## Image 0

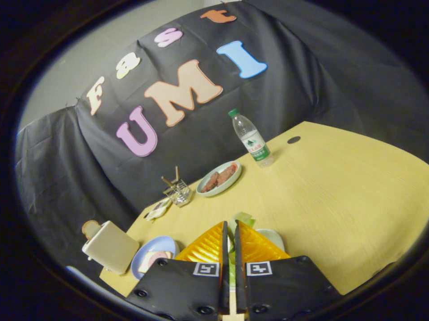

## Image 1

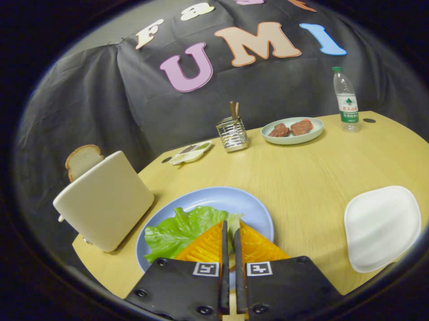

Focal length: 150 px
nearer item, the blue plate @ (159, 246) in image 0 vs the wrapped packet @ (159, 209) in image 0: The blue plate.
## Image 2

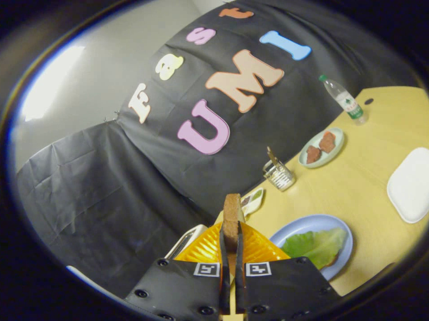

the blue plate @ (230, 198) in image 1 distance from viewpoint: 0.25 metres.
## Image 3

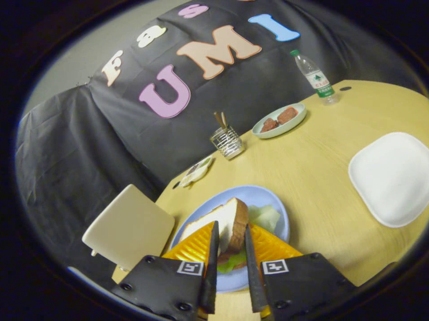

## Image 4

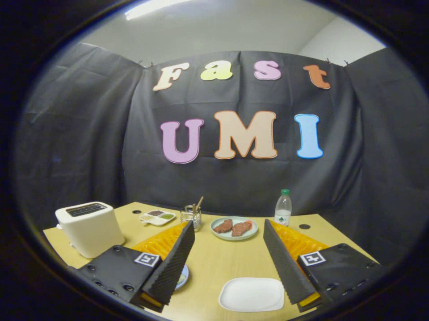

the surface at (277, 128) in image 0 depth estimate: 0.72 metres.
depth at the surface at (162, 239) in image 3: 0.29 metres.
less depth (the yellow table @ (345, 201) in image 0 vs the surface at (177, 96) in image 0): The yellow table @ (345, 201) in image 0.
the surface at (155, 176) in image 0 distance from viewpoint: 0.99 metres.
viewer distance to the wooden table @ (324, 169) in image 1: 0.23 metres.
